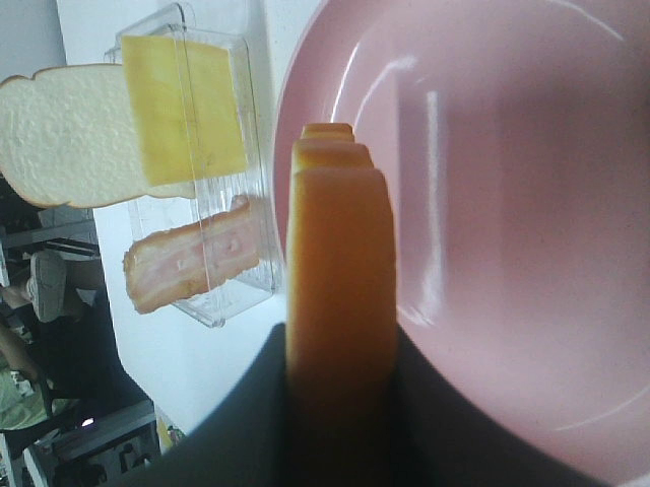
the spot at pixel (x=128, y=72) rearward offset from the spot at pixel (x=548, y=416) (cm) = 7
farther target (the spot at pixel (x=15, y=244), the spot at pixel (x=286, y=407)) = spot at pixel (x=15, y=244)
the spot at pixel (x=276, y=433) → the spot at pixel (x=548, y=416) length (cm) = 16
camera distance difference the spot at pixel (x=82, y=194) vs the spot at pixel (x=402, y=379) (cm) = 28
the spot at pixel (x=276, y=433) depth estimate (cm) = 8
